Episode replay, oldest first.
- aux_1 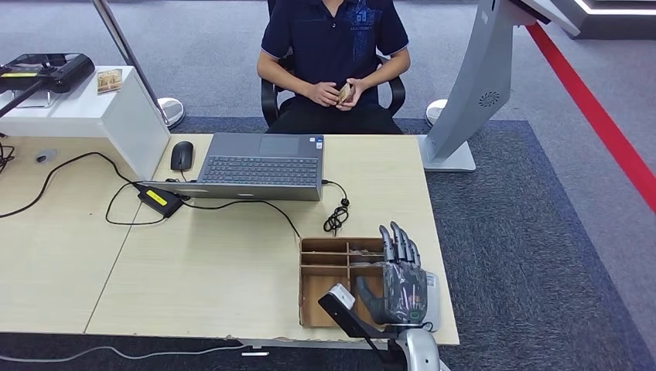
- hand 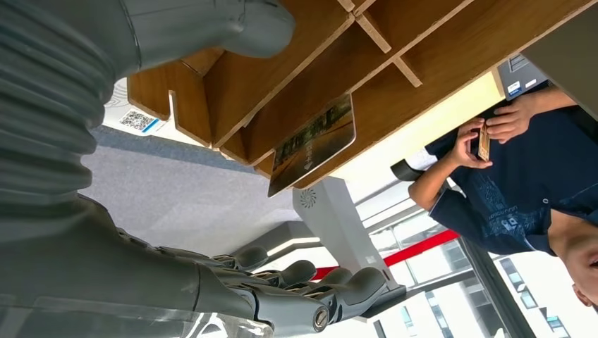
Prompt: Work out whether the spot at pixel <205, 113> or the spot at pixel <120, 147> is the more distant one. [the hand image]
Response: the spot at pixel <120, 147>

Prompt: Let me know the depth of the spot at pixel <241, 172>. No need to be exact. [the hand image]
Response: 215 cm

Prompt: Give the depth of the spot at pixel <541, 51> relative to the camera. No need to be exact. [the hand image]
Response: 22 cm

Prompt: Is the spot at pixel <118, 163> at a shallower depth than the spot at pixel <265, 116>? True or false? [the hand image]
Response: false

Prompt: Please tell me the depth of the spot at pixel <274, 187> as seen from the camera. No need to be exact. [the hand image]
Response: 14 cm

